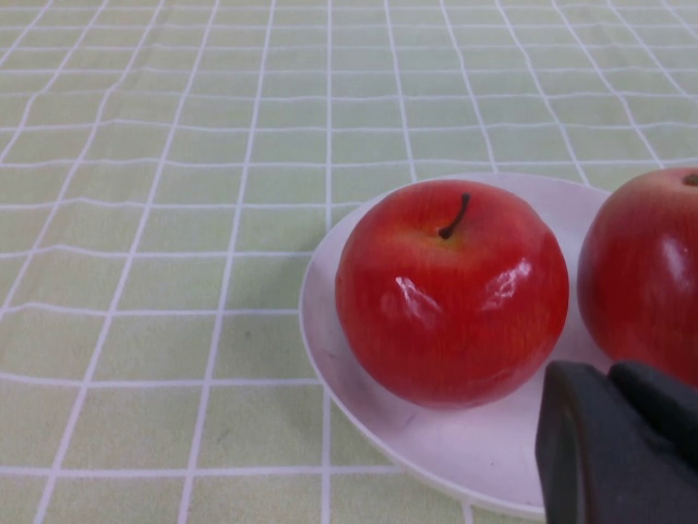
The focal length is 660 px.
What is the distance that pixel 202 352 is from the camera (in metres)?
0.279

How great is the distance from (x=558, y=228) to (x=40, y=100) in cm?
34.2

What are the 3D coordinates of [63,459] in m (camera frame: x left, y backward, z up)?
(0.102, -0.242, -0.069)

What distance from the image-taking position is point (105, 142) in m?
0.403

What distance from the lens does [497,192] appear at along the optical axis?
237 millimetres

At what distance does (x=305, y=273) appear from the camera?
0.957 ft

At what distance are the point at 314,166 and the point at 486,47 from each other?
0.674 ft

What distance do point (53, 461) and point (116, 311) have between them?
7.6 cm

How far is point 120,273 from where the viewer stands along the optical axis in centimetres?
31.6

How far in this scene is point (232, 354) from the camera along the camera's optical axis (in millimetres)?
278

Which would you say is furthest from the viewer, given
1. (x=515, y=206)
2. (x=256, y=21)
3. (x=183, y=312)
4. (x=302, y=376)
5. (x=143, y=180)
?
(x=256, y=21)

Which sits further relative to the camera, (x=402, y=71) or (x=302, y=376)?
(x=402, y=71)

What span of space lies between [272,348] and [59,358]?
0.088m

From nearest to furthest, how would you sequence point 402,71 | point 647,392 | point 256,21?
point 647,392 → point 402,71 → point 256,21

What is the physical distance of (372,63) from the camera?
484 mm

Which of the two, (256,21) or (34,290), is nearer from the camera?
(34,290)

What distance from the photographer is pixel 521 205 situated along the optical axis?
23.4 centimetres

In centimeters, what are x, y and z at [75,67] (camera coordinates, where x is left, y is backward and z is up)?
(19.5, -48.1, 14.8)

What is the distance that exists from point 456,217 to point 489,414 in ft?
0.263

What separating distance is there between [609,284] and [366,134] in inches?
8.45

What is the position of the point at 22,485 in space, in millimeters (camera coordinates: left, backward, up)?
(114, -234, -76)

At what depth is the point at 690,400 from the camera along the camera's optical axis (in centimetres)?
9.7

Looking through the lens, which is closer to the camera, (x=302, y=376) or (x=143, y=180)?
(x=302, y=376)
